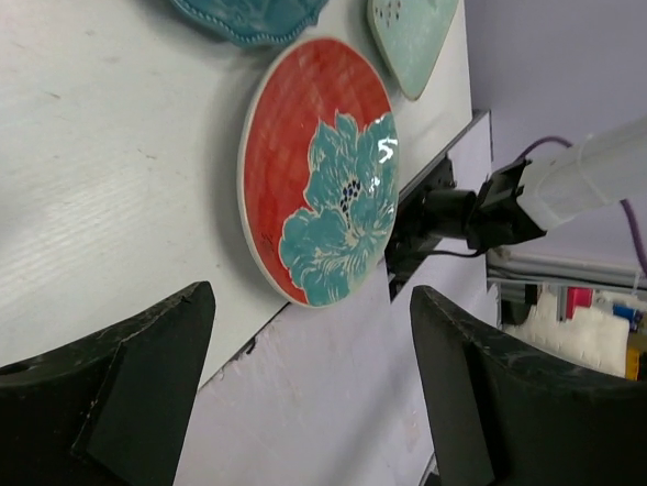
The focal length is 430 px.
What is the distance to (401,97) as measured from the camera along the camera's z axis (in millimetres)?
485

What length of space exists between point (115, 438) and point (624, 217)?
81.3cm

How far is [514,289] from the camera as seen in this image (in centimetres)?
114.8

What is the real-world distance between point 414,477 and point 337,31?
647 mm

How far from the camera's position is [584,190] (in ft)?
1.30

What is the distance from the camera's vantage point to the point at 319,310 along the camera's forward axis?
1.321 feet

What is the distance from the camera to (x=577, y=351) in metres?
1.85

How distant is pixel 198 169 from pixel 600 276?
74.7 cm

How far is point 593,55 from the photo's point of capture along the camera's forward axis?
1.996 feet

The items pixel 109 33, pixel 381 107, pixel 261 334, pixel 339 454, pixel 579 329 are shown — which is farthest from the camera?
pixel 579 329

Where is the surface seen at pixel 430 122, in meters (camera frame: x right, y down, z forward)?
(0.138, -0.155, 0.556)

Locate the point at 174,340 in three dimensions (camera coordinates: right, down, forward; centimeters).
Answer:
(-3.9, 2.6, 11.3)

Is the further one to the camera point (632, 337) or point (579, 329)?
point (632, 337)

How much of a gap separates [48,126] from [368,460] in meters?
0.50

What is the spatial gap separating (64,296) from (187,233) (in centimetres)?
8.0

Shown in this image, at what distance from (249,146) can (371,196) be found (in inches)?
7.08

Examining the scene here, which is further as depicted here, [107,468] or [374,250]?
[374,250]

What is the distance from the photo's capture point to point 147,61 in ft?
0.79

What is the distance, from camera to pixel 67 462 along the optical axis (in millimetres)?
68

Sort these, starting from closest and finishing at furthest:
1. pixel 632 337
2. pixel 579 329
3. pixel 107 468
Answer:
pixel 107 468 → pixel 579 329 → pixel 632 337

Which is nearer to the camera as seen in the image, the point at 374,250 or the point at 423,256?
the point at 374,250

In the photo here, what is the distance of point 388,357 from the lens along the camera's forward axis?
1.775ft

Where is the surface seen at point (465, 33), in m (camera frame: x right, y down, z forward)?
(0.205, -0.303, 0.620)
